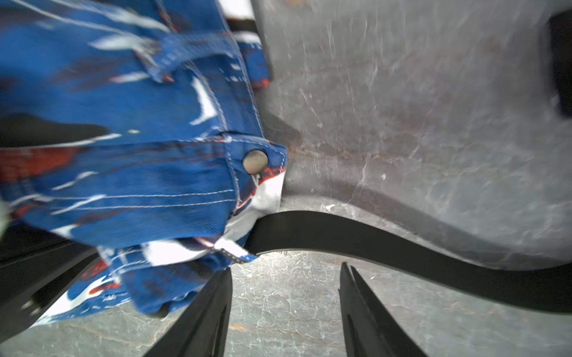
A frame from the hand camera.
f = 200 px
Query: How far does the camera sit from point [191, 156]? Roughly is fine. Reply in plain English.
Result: The camera is 12 cm from point [191, 156].
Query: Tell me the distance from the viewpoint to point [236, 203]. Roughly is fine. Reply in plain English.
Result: 13 cm from the camera.
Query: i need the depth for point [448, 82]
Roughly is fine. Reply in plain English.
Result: I'd estimate 15 cm.
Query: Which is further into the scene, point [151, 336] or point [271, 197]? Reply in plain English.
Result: Point [151, 336] is more distant.
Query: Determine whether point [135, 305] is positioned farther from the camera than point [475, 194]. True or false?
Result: False
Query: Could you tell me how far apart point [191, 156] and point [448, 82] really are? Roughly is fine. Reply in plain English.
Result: Looks like 19 cm.
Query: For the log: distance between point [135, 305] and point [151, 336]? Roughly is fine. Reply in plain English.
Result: My estimate is 13 cm.
